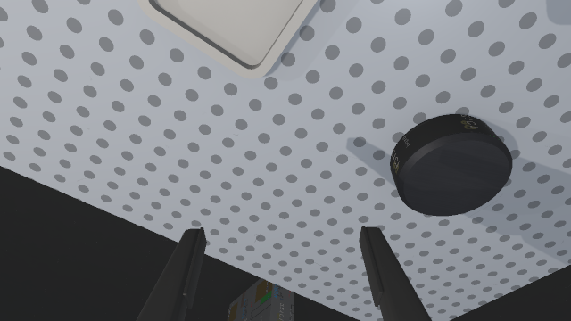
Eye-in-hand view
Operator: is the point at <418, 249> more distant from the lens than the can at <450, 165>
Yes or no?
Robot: yes
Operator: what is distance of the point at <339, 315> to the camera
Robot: 1626 mm
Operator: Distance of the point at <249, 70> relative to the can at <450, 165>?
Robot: 164 mm
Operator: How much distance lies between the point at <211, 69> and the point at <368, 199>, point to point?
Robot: 187 mm
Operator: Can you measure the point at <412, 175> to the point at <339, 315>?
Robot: 1587 mm
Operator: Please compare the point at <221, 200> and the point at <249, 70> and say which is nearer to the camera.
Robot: the point at <249, 70>
